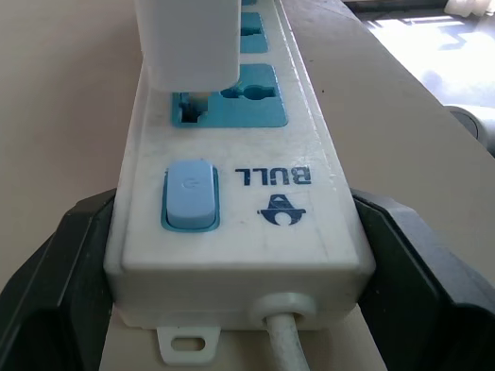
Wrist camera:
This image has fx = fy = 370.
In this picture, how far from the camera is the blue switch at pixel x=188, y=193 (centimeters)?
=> ~8.5 centimeters
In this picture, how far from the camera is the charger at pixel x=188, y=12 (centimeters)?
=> ~7.6 centimeters
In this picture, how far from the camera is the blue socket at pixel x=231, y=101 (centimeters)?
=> ~11.3 centimeters
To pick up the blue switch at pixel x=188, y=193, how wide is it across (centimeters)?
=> ~1.3 centimeters
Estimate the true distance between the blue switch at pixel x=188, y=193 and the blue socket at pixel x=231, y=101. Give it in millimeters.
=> ~41 millimeters
